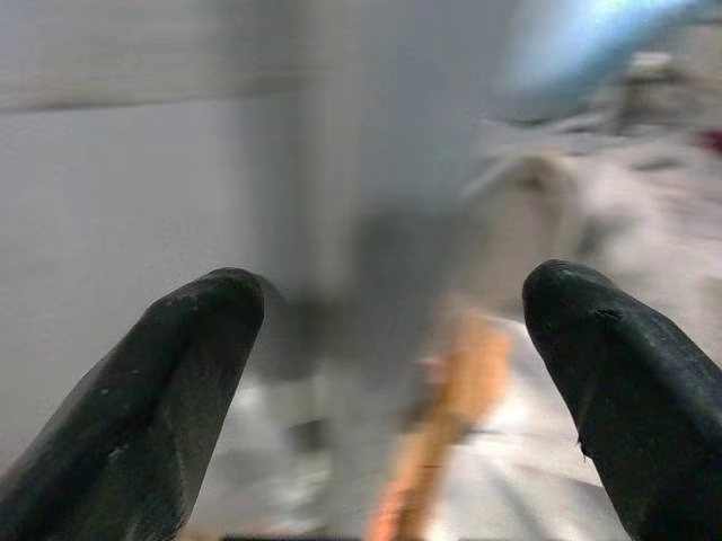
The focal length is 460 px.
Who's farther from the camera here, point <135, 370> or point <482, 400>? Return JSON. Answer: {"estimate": "point <482, 400>"}
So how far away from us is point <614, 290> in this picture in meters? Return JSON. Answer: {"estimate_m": 0.082}
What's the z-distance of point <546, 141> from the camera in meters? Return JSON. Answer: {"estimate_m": 0.845}
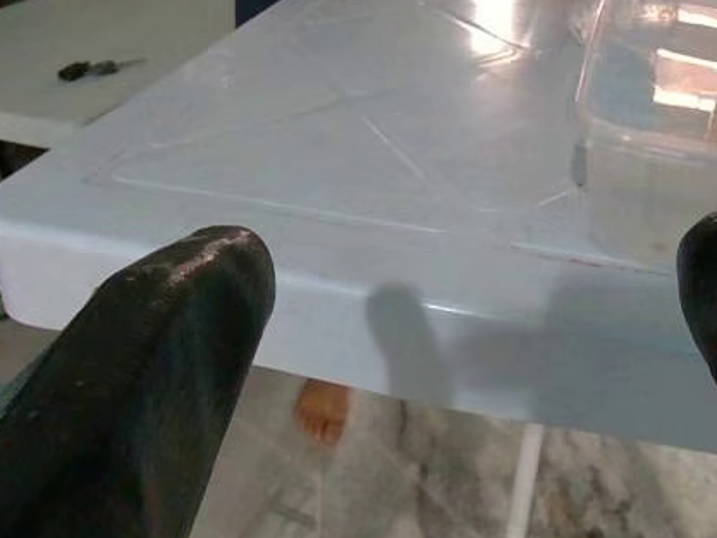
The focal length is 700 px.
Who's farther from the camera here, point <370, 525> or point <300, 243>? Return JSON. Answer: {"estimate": "point <370, 525>"}
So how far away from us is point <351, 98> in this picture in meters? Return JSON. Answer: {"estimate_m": 0.315}
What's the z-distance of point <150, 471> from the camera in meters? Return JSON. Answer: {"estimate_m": 0.070}
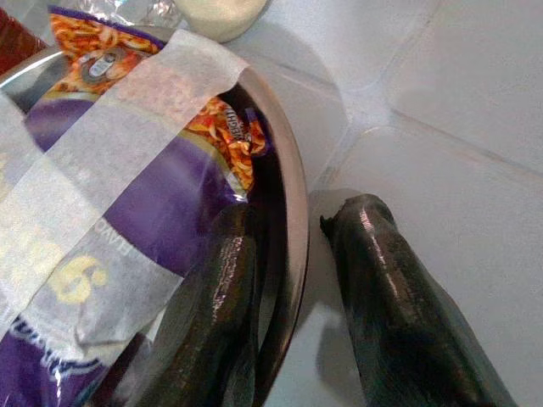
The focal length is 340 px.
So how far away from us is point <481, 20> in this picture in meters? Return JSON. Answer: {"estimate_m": 0.115}
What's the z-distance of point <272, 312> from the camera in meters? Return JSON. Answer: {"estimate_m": 0.090}
